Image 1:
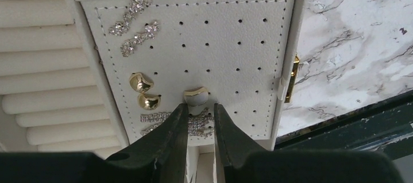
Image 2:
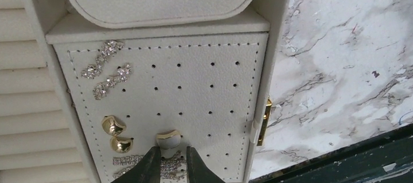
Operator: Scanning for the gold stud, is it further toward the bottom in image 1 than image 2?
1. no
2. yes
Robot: 1
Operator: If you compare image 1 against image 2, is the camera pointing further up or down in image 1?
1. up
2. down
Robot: 2
